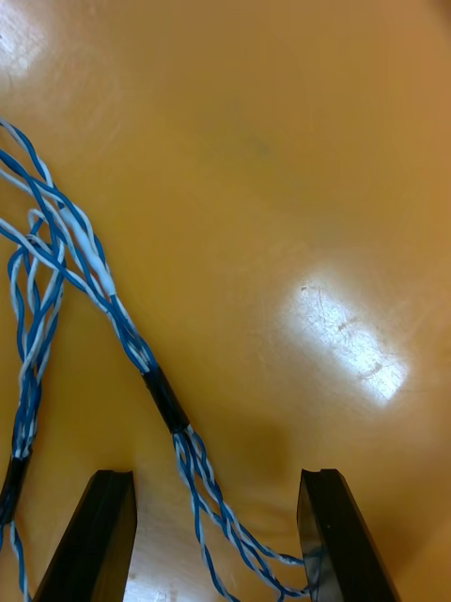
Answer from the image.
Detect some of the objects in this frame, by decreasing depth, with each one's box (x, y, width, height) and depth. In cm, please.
1. blue white twisted cable: [8, 209, 57, 393]; 8.7 cm
2. blue white twisted cable: [0, 119, 308, 483]; 8.6 cm

